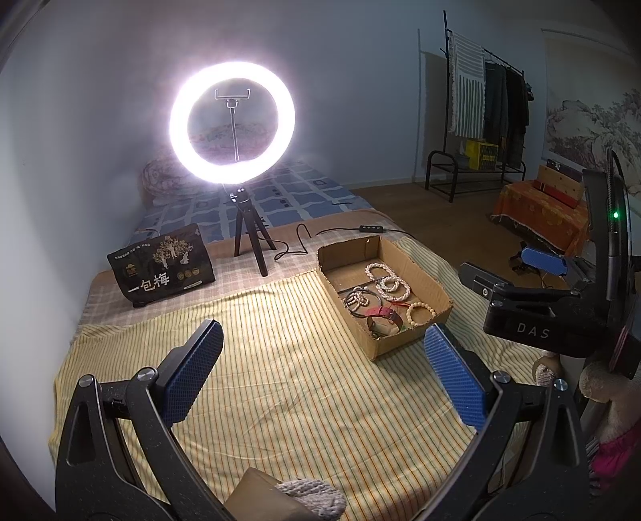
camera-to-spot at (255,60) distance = 1.26 meters.
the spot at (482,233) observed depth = 1.37 meters.
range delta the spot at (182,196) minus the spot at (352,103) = -0.56 meters.
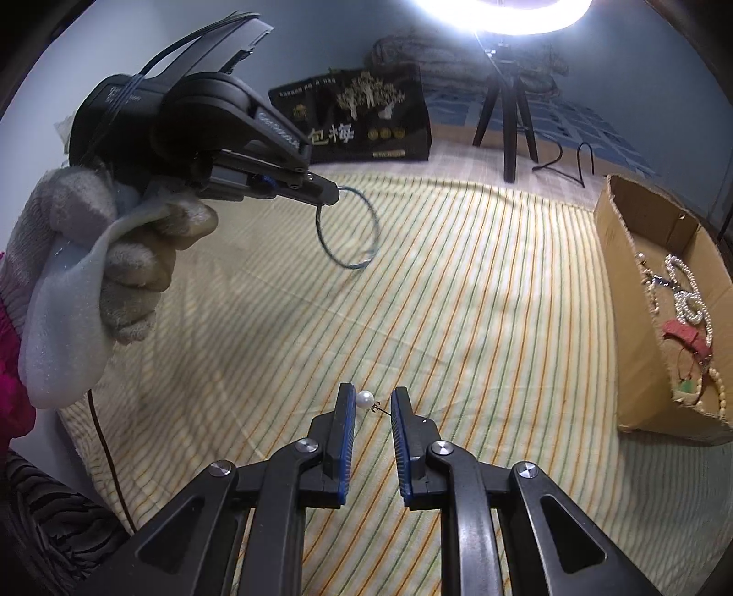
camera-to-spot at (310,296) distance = 0.23 meters.
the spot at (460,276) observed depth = 0.22 meters.
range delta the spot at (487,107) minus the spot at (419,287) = 0.09 meters.
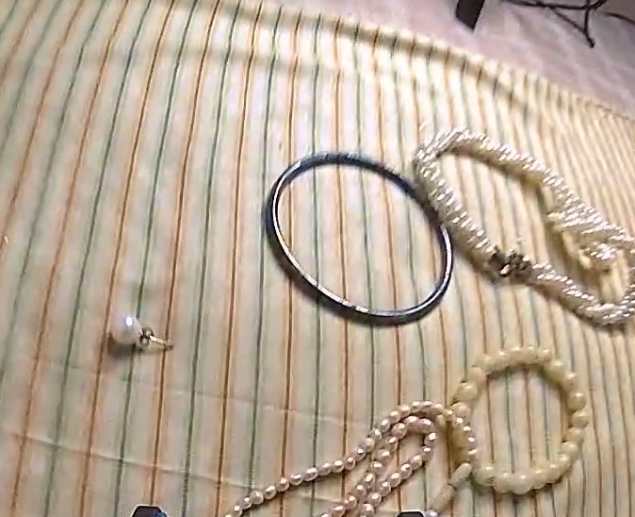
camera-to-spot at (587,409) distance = 0.21 meters.
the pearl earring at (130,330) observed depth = 0.16 meters.
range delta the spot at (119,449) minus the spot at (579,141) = -0.16 meters.
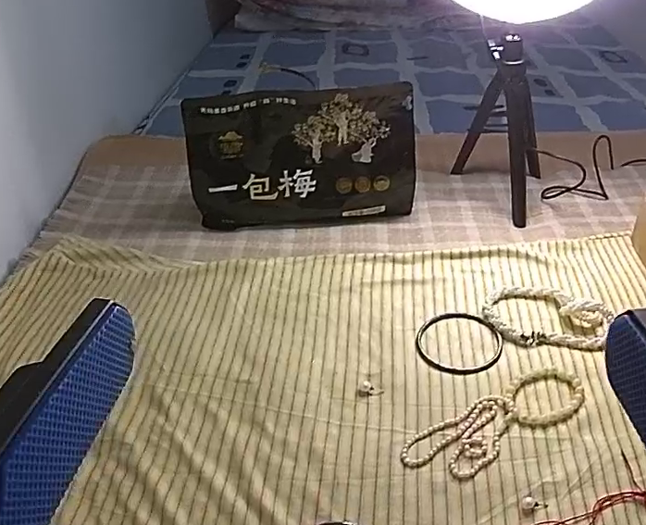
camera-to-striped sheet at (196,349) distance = 0.47 meters.
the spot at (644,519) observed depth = 0.32 meters.
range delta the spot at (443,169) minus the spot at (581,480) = 0.35 meters.
